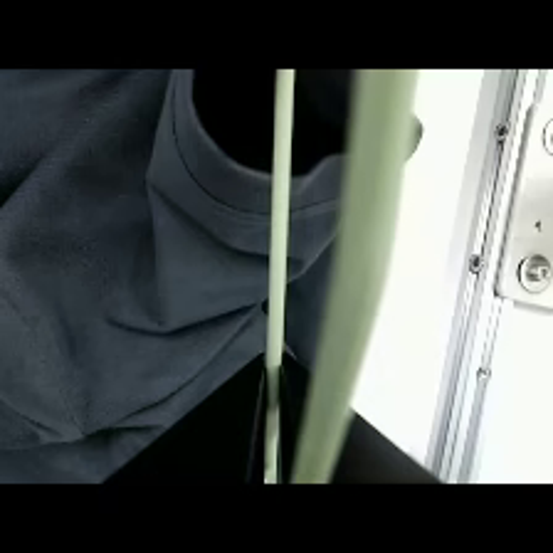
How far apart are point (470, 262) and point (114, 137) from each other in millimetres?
184

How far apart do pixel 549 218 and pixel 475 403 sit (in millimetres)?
100

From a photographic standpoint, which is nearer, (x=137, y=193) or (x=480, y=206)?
(x=137, y=193)

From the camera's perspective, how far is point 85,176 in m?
0.21

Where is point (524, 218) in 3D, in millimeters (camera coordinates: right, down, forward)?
(132, -33, 293)

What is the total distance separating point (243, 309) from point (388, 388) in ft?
0.32

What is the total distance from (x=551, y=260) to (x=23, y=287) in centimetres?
24.3

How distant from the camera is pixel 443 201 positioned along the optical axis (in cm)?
29.3

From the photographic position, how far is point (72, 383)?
0.21 meters

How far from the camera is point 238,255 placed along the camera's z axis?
0.21 meters

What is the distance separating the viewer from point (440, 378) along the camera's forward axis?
297 mm

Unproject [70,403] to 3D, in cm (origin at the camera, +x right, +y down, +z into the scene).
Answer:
(-6.6, 4.2, 21.0)

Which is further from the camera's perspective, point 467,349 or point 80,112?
point 467,349

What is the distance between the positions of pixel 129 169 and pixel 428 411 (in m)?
0.19

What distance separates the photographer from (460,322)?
0.30 metres

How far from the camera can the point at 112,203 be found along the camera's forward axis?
0.21m

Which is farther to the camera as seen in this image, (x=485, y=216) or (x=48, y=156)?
(x=485, y=216)

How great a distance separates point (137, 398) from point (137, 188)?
3.06 inches

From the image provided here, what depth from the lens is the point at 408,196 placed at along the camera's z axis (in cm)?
28.8

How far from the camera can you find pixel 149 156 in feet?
0.71

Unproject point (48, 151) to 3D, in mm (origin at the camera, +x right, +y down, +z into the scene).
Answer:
(-71, -46, 201)
